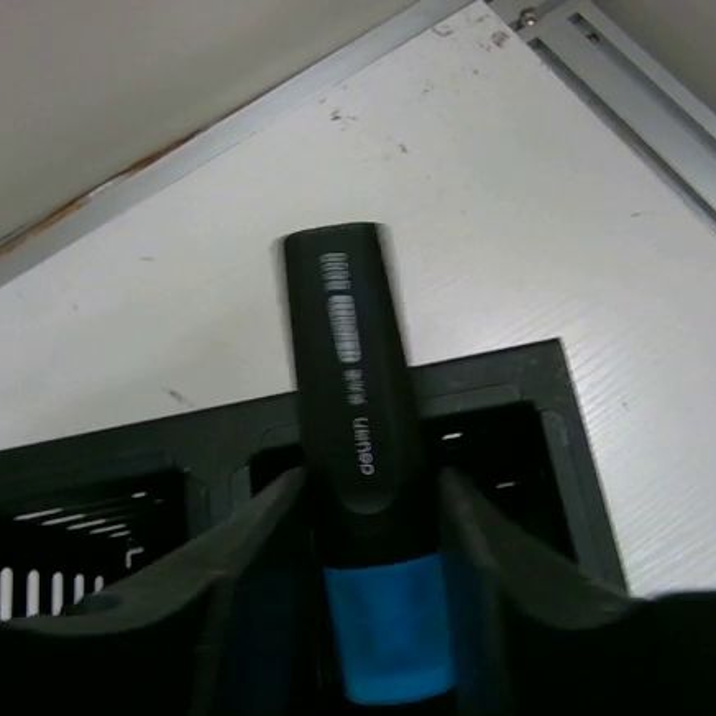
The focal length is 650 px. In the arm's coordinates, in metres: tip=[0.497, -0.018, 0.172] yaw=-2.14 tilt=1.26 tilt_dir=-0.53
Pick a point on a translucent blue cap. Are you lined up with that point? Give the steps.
Translucent blue cap: at (388, 608)
Where the gripper would land, going straight down: (374, 482)
Error right in the picture ≈ 0.003 m
Error up in the picture ≈ -0.027 m
Picture right, in the arm's axes = (cos(yaw), sin(yaw)) = (cos(-2.14), sin(-2.14)) = (-0.539, -0.842)
Picture up, in the arm's axes = (-sin(yaw), cos(yaw)) = (0.842, -0.539)
Move = error right * picture right + error up * picture up = 0.003 * (-0.539, -0.842) + (-0.027) * (0.842, -0.539) = (-0.024, 0.012) m
Target = tip + move = (0.497, -0.018) + (-0.024, 0.012) = (0.473, -0.006) m
Length of the move = sqrt((-0.024)^2 + 0.012^2) = 0.027 m
Lined up (within 0.02 m)? 0.027 >= 0.02, so no
